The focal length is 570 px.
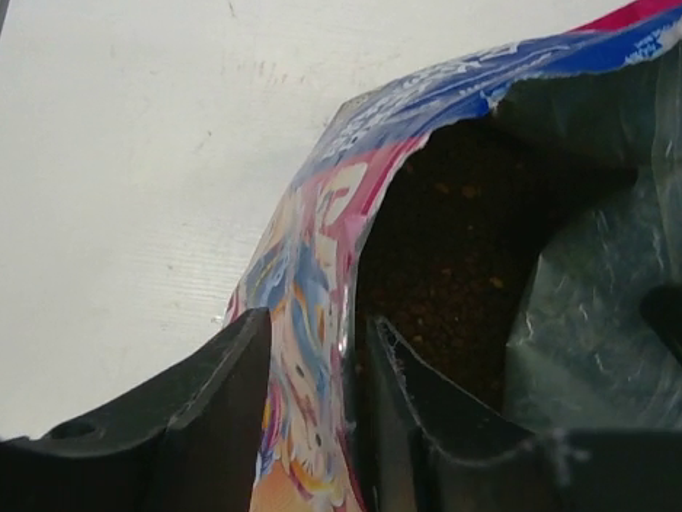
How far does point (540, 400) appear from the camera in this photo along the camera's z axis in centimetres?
22.3

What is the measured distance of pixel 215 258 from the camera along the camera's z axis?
450 mm

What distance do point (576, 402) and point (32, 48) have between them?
49.5 cm

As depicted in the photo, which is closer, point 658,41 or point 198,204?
point 658,41

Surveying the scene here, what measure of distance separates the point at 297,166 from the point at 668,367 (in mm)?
330

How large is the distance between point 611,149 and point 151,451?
18.7 centimetres

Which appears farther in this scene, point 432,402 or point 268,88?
point 268,88

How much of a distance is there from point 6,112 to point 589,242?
463mm

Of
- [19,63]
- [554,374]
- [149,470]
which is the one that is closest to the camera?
[149,470]

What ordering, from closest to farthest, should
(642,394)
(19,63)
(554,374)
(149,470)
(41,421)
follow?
(149,470)
(642,394)
(554,374)
(41,421)
(19,63)

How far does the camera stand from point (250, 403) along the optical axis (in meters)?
0.113

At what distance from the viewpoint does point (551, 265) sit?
0.230 m

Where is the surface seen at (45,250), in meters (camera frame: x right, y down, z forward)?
(-0.234, -0.004, 0.448)

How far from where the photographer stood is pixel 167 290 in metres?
0.445

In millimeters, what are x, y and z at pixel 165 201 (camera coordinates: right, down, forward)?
(-141, -44, 457)

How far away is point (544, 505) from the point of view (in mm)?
32

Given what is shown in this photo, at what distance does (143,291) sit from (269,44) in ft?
0.757

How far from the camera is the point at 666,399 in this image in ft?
0.614

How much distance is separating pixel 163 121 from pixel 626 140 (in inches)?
14.80

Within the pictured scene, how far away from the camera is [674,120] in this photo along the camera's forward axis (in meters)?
0.174

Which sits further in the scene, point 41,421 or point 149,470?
point 41,421

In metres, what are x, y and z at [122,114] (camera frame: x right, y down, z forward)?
(-0.180, -0.117, 0.470)

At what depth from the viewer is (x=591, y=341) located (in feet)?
0.695
